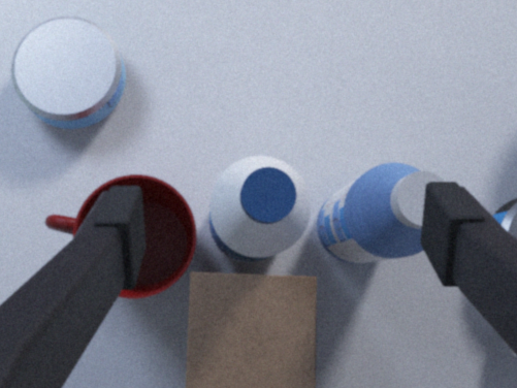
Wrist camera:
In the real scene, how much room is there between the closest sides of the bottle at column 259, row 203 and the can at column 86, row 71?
Approx. 11.0cm.
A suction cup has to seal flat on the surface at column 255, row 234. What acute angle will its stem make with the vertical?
Approx. 61°.
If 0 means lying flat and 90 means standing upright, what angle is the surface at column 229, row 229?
Approx. 61°.
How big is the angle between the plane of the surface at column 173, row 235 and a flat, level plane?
Approx. 0°.
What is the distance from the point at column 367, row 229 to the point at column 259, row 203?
Approx. 7.9cm.
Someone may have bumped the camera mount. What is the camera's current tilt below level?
Approx. 81°.
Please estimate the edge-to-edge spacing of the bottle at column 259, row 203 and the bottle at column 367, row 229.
Approx. 2.3cm.
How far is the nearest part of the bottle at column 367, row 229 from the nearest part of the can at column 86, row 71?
Approx. 18.3cm.
